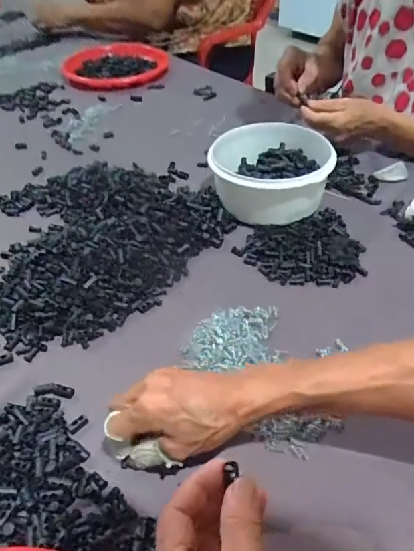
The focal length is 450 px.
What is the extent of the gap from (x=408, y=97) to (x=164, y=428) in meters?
0.640

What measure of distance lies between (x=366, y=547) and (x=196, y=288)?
0.317 meters

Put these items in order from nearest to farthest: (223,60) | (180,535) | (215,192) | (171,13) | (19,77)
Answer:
(180,535)
(215,192)
(19,77)
(171,13)
(223,60)

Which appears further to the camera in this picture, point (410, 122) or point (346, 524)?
point (410, 122)

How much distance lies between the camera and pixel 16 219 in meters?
0.655

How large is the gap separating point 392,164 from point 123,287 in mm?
463

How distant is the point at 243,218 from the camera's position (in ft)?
2.004

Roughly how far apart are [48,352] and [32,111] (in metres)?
0.616

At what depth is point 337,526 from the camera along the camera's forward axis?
32.9cm

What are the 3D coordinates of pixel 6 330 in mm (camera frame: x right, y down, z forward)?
(-213, 59, 487)

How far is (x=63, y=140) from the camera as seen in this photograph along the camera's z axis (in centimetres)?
82.3

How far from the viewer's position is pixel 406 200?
0.642 meters

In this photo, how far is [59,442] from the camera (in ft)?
1.271

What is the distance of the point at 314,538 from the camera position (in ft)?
1.064

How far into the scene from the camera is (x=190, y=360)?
446 mm

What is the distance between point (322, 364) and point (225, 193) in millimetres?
329

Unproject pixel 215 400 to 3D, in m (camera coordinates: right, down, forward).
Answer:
(0.006, 0.092, 0.330)

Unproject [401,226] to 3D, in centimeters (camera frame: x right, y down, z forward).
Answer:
(25.7, -6.4, 59.6)

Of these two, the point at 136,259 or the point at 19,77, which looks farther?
the point at 19,77

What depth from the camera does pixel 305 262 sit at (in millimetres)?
540

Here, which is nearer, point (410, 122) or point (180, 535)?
point (180, 535)

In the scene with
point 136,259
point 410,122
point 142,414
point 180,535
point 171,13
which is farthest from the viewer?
point 171,13

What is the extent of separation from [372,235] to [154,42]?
1019 mm
